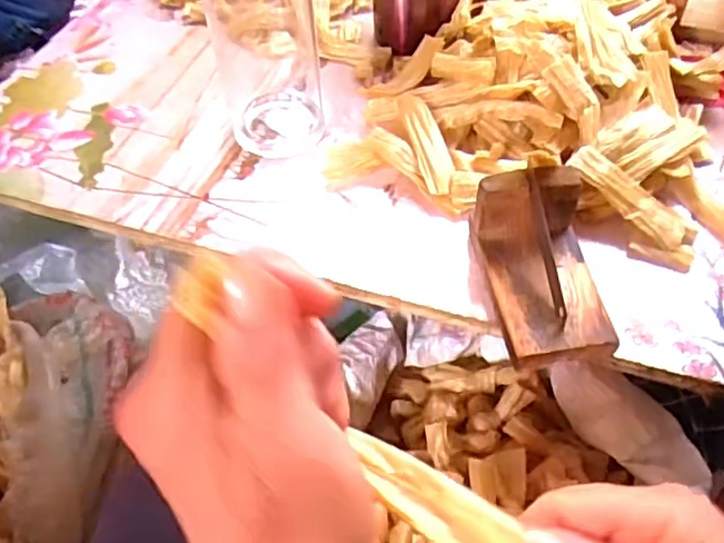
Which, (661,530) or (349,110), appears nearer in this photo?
(661,530)

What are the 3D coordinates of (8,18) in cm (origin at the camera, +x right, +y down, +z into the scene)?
(-43.6, -31.3, 87.1)

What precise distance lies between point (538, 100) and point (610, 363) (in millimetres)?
190

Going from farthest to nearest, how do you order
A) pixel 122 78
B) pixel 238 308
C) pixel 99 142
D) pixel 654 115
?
1. pixel 122 78
2. pixel 99 142
3. pixel 654 115
4. pixel 238 308

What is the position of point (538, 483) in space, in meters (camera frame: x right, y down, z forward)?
(0.108, 0.129, 0.408)

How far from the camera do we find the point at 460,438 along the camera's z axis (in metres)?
0.456

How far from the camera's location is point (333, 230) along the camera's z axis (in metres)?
0.470

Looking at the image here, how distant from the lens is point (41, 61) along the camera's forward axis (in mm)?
579

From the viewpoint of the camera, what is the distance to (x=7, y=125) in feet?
1.739

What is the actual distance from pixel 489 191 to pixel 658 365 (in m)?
0.139

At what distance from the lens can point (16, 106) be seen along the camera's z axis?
0.543 metres

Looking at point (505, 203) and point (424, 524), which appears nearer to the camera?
point (424, 524)

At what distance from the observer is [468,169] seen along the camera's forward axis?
46.6 cm

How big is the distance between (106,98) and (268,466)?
0.451 meters

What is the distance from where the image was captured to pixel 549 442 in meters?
0.441

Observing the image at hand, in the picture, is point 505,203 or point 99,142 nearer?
point 505,203

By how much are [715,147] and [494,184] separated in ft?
0.682

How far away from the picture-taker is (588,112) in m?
0.456

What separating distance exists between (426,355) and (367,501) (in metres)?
0.326

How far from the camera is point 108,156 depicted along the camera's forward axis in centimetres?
50.5

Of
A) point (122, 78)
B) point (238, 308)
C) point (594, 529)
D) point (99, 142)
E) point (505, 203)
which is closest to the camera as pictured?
point (238, 308)

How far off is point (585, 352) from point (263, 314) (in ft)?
0.804

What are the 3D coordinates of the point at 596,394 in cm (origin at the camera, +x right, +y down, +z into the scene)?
(15.6, 8.2, 44.4)
